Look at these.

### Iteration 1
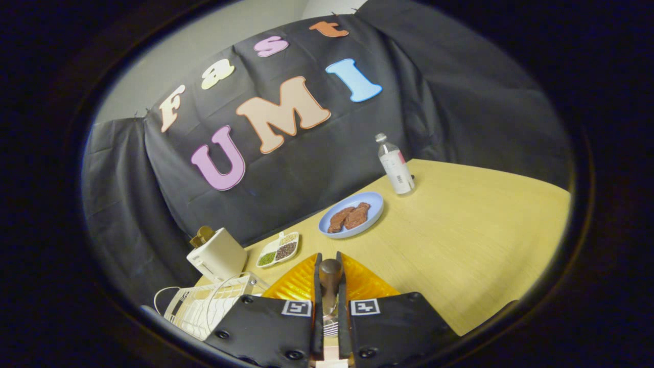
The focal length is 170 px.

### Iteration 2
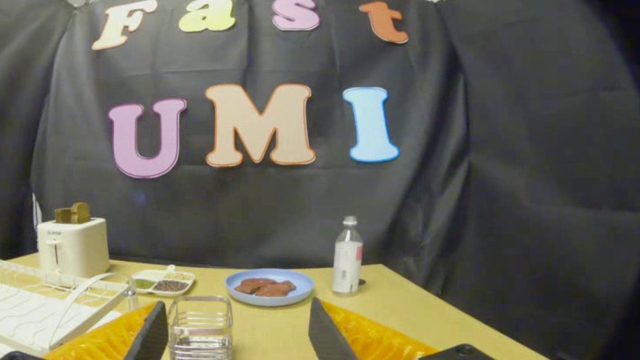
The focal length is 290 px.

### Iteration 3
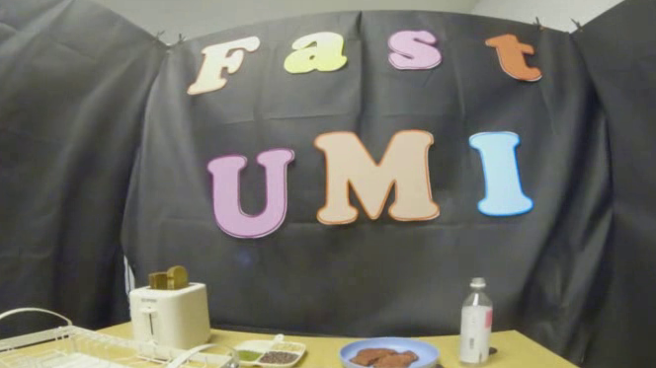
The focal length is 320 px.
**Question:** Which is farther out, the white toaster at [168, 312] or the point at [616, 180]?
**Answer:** The point at [616, 180]

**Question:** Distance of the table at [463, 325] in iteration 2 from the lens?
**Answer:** 403 mm

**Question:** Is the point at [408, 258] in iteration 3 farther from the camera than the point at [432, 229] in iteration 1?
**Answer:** Yes

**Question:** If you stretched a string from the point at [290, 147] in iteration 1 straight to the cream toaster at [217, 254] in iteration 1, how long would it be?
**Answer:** 572 mm

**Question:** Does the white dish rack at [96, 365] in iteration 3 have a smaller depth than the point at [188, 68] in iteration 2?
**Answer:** Yes

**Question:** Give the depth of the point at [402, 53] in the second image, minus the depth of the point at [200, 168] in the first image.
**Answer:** 319 mm

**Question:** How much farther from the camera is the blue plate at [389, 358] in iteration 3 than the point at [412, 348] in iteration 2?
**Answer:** 431 mm

